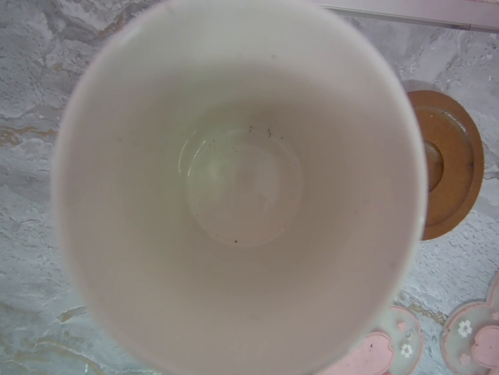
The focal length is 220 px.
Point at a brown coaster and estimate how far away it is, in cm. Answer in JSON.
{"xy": [453, 145], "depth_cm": 17.8}
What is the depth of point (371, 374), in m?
0.186
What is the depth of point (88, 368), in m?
0.160
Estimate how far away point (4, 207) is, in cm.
14.9
